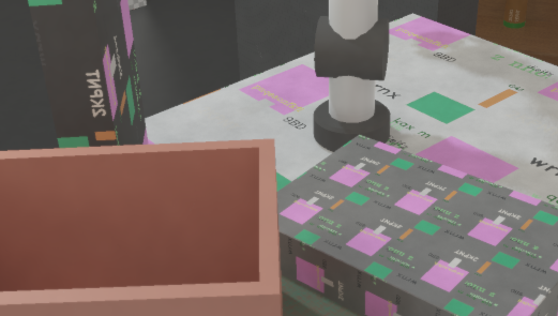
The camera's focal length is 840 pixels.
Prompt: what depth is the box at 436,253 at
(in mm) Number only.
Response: 757

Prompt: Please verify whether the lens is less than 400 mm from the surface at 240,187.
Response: no

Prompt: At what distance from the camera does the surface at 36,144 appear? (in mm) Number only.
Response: 2682

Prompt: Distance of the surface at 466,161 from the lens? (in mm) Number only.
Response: 988

